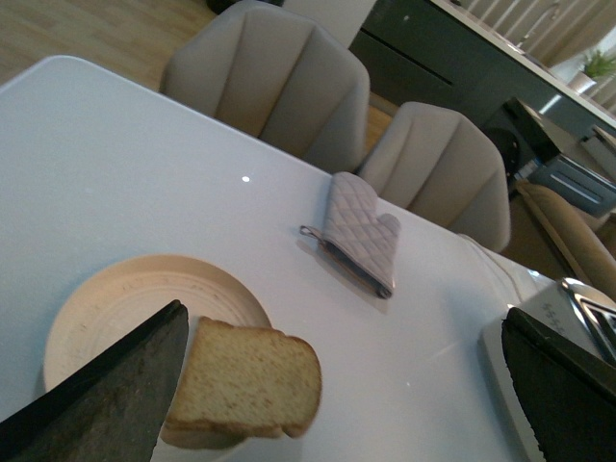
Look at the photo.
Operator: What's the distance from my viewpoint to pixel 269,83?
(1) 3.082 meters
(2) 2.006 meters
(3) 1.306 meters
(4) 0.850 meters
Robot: (4) 0.850 meters
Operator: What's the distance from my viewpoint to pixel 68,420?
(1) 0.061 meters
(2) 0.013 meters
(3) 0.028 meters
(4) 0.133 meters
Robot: (1) 0.061 meters
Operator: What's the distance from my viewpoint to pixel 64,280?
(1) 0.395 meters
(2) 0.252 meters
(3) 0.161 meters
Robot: (1) 0.395 meters
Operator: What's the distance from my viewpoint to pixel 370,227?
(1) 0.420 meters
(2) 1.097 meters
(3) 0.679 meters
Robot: (3) 0.679 meters
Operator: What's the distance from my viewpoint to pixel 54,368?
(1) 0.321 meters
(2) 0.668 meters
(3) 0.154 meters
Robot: (1) 0.321 meters
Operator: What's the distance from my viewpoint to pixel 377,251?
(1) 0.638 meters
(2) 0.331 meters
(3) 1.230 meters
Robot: (1) 0.638 meters
